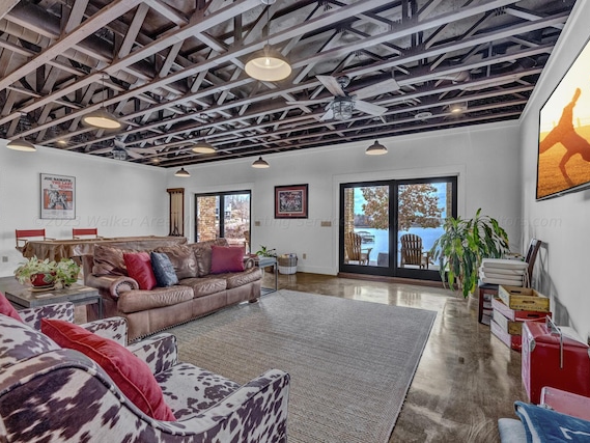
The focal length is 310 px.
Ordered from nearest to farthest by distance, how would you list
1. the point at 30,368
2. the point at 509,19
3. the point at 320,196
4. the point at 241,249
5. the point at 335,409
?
the point at 30,368
the point at 335,409
the point at 509,19
the point at 241,249
the point at 320,196

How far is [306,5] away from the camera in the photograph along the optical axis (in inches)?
103

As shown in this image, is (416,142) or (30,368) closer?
(30,368)

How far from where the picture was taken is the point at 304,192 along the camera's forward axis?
7.11 metres

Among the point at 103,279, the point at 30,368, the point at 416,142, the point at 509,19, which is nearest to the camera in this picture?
the point at 30,368

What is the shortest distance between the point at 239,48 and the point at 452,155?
14.2 feet

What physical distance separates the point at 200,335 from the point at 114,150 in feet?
14.7

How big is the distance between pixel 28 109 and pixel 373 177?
577cm

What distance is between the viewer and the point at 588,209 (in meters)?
2.19

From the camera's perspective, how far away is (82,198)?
7545mm

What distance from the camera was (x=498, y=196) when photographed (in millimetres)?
5190

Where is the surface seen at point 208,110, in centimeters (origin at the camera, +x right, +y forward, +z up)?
(-127, 452, 163)

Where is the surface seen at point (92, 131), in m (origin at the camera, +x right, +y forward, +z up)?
(-4.13, 6.30, 1.84)

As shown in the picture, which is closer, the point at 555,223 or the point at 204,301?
the point at 555,223

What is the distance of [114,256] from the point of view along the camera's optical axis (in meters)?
3.60

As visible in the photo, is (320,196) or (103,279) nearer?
(103,279)

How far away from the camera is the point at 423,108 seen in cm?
451

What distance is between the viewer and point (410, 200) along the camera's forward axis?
5.97 meters

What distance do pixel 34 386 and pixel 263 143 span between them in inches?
256

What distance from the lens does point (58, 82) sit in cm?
412

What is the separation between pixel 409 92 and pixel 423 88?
176 millimetres

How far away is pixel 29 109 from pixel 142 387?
5288 millimetres

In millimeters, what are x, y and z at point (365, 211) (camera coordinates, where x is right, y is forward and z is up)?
(1483, 6458, 218)
